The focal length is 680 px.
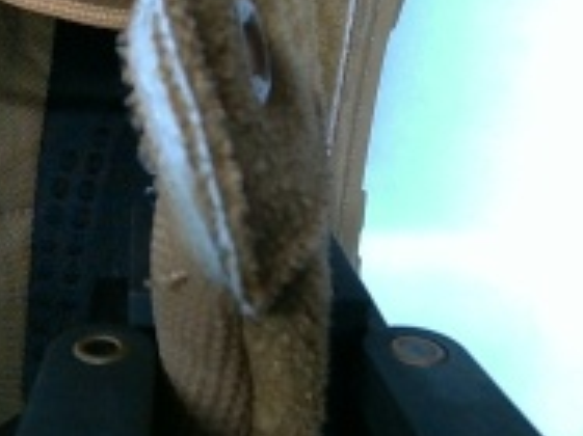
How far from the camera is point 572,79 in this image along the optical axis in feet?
0.94

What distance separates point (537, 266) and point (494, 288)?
0.02 metres

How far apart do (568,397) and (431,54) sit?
162 mm

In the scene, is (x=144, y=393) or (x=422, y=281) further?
(x=422, y=281)

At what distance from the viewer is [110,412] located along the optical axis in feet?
0.21

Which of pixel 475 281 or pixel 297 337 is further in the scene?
pixel 475 281

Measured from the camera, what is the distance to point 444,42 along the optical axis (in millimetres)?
285

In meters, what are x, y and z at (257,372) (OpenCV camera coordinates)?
(-0.004, 0.016, 0.070)

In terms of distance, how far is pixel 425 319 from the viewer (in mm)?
320

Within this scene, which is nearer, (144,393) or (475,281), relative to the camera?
(144,393)

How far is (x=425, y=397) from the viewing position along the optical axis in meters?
0.07

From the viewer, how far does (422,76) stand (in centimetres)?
28.9

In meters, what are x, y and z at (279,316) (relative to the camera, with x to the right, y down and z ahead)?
(-0.002, 0.010, 0.069)

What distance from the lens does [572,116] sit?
291 millimetres

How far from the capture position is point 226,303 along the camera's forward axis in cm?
6.8

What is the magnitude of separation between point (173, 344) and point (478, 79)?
0.798 ft

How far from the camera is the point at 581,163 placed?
0.971 feet

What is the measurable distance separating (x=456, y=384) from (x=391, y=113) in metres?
0.23

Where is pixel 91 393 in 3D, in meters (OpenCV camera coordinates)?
(-0.020, 0.018, 0.066)

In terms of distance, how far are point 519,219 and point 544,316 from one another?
0.147ft

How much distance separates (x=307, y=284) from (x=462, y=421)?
0.02m
